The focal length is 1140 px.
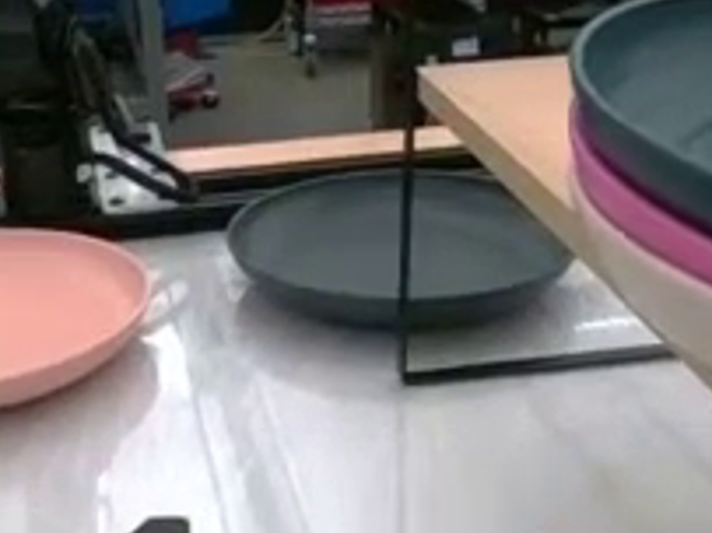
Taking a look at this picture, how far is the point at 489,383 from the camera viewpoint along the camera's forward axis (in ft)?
1.749

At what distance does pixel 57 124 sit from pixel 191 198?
0.096 metres

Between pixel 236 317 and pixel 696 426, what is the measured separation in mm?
233

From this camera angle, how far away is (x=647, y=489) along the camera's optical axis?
0.456 m

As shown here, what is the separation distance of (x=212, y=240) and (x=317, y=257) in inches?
3.04

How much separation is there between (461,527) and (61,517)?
157mm

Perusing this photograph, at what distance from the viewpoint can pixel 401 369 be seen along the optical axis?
53.7 cm

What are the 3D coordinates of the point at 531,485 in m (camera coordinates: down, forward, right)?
(0.089, 0.457, 0.069)

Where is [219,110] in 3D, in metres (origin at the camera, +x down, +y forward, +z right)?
(-0.480, 3.525, -0.434)

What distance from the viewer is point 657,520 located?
43.7cm

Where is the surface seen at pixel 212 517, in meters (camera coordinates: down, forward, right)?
(0.099, 0.436, -0.057)

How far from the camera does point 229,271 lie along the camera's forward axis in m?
0.651

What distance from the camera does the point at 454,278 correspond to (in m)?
0.616

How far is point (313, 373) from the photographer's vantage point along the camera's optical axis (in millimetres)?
539

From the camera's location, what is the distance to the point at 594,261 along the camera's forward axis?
0.994ft

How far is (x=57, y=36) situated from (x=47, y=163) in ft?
0.254

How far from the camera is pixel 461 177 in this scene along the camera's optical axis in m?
0.714
